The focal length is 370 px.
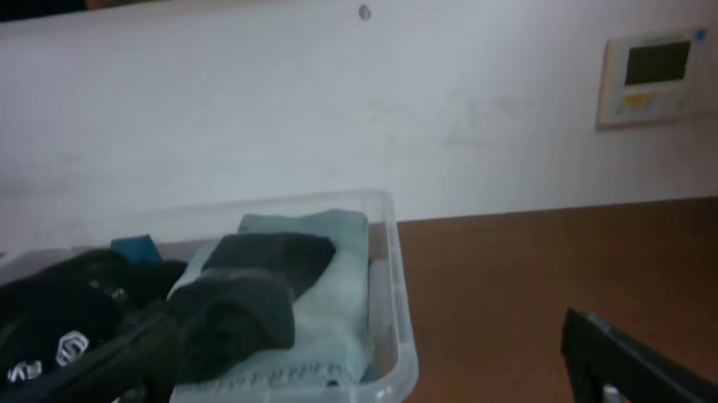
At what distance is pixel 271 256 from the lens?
1.022ft

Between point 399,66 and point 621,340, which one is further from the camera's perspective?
point 399,66

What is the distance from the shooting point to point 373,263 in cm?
34.8

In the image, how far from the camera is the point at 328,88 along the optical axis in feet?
1.882

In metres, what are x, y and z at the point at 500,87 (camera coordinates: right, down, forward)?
(0.213, -0.173, 0.559)

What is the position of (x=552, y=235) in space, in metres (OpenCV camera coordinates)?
(0.287, 0.051, 0.550)

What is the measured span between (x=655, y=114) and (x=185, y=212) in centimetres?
67.4

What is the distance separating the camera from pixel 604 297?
414 millimetres

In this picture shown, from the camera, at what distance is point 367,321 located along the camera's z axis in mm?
288

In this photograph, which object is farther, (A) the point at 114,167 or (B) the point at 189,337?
(A) the point at 114,167

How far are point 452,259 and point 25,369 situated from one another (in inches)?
17.62

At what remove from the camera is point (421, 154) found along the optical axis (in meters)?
0.606

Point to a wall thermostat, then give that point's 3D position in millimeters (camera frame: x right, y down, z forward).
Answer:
(649, 74), at (417, -182, 529)

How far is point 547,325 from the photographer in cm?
38.3

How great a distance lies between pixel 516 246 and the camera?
533 millimetres

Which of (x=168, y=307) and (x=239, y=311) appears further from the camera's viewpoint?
(x=168, y=307)

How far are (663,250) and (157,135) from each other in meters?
0.771

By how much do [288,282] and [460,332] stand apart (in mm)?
204
